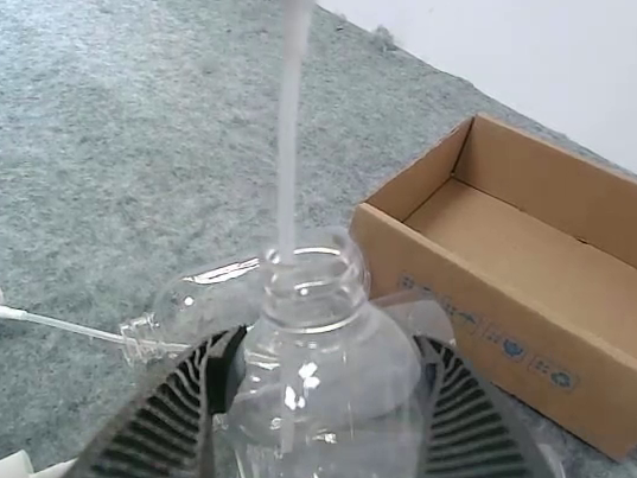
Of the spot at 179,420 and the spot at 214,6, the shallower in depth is the spot at 179,420.
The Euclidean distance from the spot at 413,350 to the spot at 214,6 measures 53.0 centimeters.
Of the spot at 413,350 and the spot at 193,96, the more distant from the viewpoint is the spot at 193,96.
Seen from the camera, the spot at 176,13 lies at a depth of 52.9 centimeters.
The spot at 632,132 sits 42.7 centimeters from the camera.
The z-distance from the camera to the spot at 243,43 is 50.5 centimeters.
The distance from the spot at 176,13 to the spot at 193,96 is 16.5 centimeters.
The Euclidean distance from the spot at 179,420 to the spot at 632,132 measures 44.9 centimeters.
